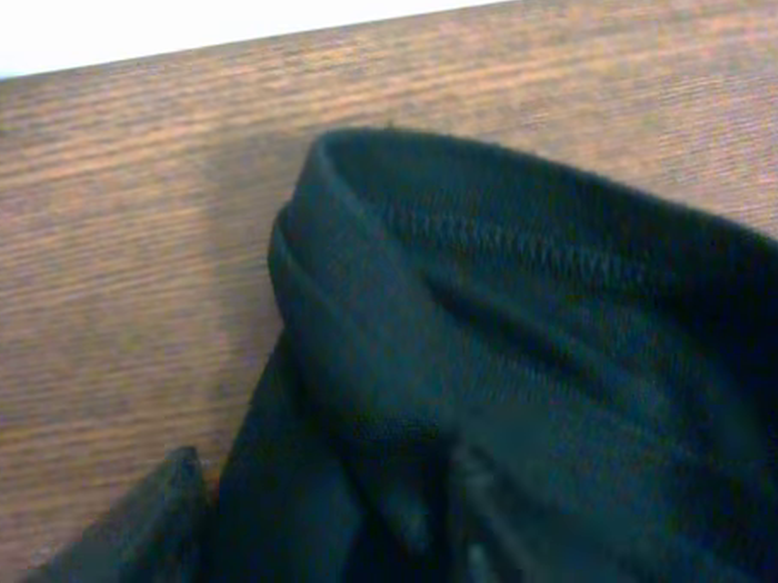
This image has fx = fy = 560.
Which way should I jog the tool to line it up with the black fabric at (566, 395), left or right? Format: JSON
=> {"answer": "right"}
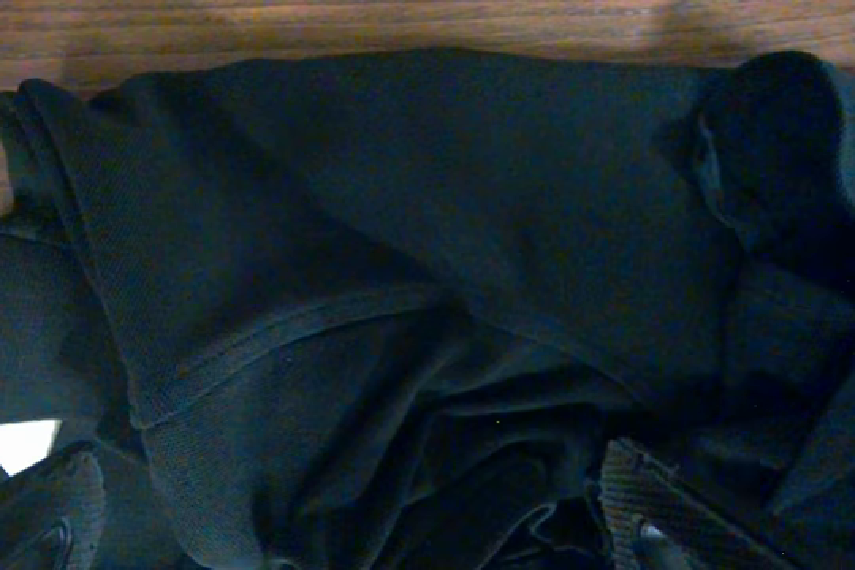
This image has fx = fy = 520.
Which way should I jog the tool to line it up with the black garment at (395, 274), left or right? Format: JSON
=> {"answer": "right"}
